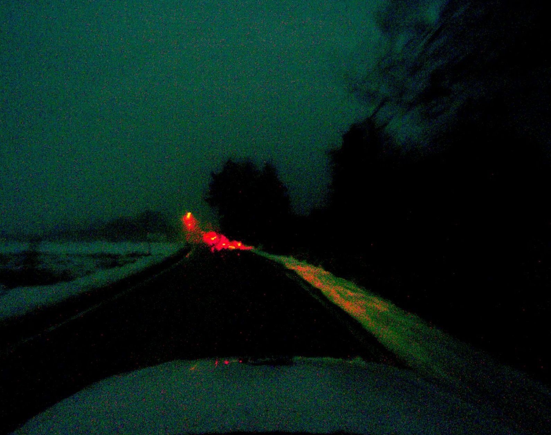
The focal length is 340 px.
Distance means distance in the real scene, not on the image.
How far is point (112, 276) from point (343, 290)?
803 centimetres

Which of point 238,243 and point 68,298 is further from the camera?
point 238,243

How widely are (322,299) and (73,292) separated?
6275 mm

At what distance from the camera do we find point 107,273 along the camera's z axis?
12.6 metres

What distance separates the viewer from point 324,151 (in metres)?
14.0

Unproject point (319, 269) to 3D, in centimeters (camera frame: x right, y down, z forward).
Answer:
(174, 200, 1291)

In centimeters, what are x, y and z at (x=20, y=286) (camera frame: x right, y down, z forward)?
(-689, 186, 880)

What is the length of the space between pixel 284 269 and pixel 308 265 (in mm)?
1269

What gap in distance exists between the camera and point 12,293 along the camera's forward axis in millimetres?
8002

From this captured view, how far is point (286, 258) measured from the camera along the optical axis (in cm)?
1895

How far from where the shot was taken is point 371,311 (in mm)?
6119

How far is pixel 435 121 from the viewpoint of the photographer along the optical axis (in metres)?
3.60

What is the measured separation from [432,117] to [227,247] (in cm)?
2575

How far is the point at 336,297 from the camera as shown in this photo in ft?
24.7

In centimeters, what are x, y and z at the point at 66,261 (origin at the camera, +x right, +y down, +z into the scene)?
(-1135, 237, 1781)

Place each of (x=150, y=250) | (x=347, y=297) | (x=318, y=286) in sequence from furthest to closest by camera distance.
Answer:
(x=150, y=250)
(x=318, y=286)
(x=347, y=297)

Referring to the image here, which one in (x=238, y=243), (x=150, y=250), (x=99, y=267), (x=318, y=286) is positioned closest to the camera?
(x=318, y=286)

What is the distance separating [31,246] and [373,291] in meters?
9.87

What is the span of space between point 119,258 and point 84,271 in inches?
293

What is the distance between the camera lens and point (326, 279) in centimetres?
1021

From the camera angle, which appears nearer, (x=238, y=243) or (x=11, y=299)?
(x=11, y=299)

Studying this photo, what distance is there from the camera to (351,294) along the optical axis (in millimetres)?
7726

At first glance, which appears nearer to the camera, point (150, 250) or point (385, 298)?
point (385, 298)
